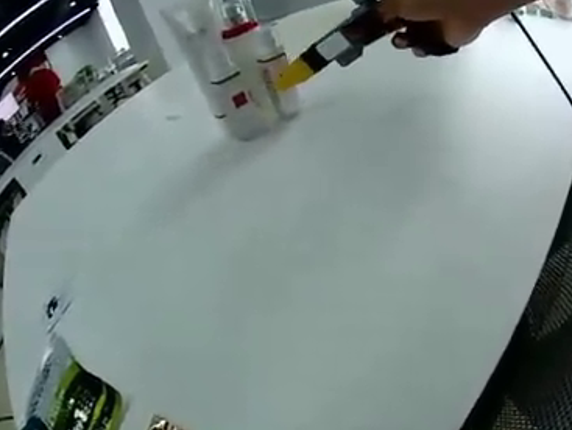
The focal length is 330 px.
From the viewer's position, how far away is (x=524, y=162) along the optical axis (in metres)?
0.226

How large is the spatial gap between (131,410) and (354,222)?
0.207 m

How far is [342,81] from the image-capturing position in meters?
0.436

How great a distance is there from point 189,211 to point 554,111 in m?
0.411

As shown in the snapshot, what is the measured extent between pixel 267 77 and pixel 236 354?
0.971 feet

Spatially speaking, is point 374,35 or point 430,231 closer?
point 430,231

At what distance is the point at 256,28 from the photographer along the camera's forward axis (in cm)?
34.4

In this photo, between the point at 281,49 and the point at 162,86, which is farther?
the point at 162,86

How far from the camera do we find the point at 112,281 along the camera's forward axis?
28.6 centimetres

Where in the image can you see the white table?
(306, 274)

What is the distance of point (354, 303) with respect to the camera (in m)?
0.184

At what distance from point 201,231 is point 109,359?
0.436ft

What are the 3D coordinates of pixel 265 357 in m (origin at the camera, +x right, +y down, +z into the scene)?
(-0.014, 0.081, 0.177)

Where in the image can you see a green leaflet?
(72,422)

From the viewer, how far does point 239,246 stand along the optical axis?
251 mm

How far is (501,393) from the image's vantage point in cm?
12.7

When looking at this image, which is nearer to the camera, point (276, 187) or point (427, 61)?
point (276, 187)

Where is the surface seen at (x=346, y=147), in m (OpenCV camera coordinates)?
(0.054, -0.065, 0.304)

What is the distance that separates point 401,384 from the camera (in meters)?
0.140
